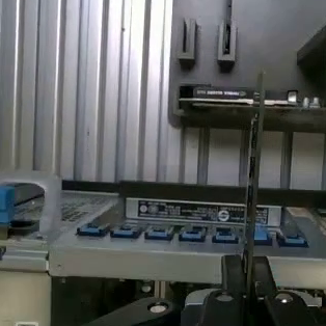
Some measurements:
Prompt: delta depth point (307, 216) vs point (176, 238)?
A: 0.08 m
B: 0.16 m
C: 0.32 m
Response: A

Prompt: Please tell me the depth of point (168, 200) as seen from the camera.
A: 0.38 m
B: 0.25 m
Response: A

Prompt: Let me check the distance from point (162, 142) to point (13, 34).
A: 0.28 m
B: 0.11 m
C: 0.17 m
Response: C

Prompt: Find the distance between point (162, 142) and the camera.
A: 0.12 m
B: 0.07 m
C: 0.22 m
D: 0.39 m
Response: D

